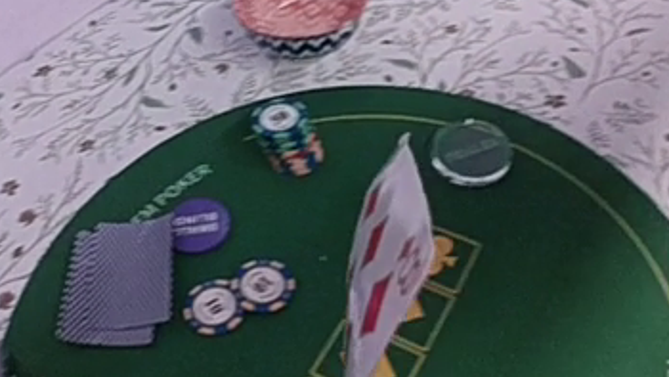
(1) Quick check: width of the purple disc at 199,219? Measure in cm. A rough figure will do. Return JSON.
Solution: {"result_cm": 4}
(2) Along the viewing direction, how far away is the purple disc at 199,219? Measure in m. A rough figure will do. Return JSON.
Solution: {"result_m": 0.45}
